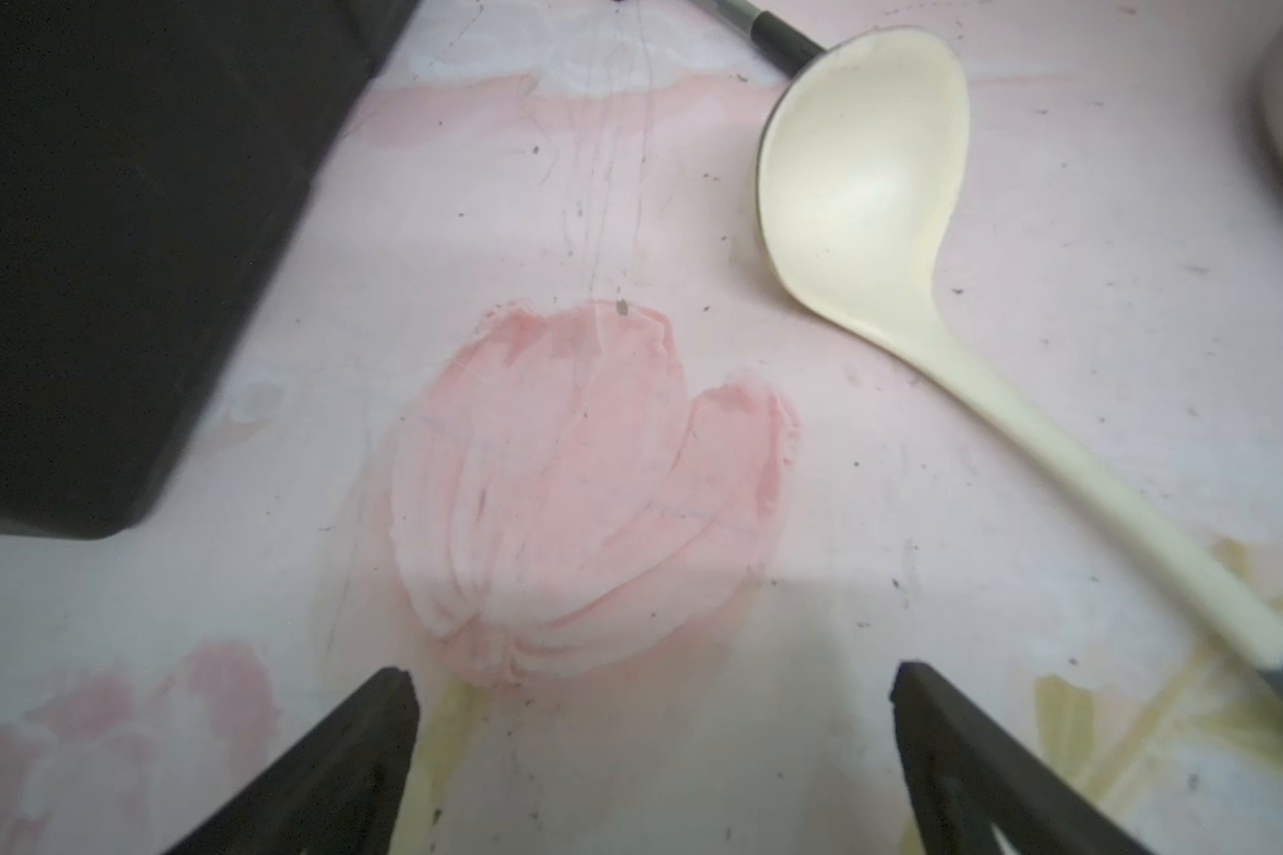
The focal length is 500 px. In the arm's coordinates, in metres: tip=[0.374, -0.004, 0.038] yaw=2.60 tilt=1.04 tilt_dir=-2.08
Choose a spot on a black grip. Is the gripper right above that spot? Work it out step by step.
Black grip: at (784, 45)
Where the gripper would land: (658, 701)
Error right in the image ≈ 0.056 m
Error up in the image ≈ 0.225 m
Image right, in the arm's axes = (cos(yaw), sin(yaw)) = (cos(2.60), sin(2.60)) = (-0.857, 0.516)
Image up, in the arm's axes = (-sin(yaw), cos(yaw)) = (-0.516, -0.857)
Move = error right · image right + error up · image up = 0.056 · (-0.857, 0.516) + 0.225 · (-0.516, -0.857) = (-0.164, -0.164) m
Goal = tip + move = (0.374, -0.004) + (-0.164, -0.164) = (0.210, -0.168) m
Distance to move = √((-0.164)² + (-0.164)²) = 0.232 m
Lined up (within 0.02 m)? 0.232 ≥ 0.02, so no
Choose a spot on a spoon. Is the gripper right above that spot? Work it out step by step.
Spoon: at (868, 126)
Where the gripper would land: (658, 701)
Error right in the image ≈ 0.064 m
Error up in the image ≈ 0.133 m
Image right, in the arm's axes = (cos(yaw), sin(yaw)) = (cos(2.60), sin(2.60)) = (-0.857, 0.516)
Image up, in the arm's axes = (-sin(yaw), cos(yaw)) = (-0.516, -0.857)
Move = error right · image right + error up · image up = 0.064 · (-0.857, 0.516) + 0.133 · (-0.516, -0.857) = (-0.123, -0.081) m
Goal = tip + move = (0.374, -0.004) + (-0.123, -0.081) = (0.251, -0.085) m
Distance to move = √((-0.123)² + (-0.081)²) = 0.147 m
Lined up (within 0.02 m)? 0.147 ≥ 0.02, so no
